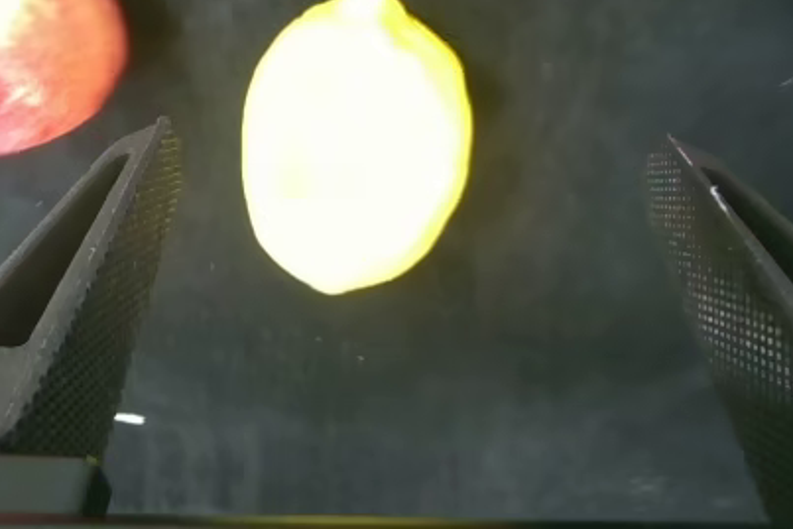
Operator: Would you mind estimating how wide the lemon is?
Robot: 0.071 meters
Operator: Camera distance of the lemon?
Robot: 0.153 meters
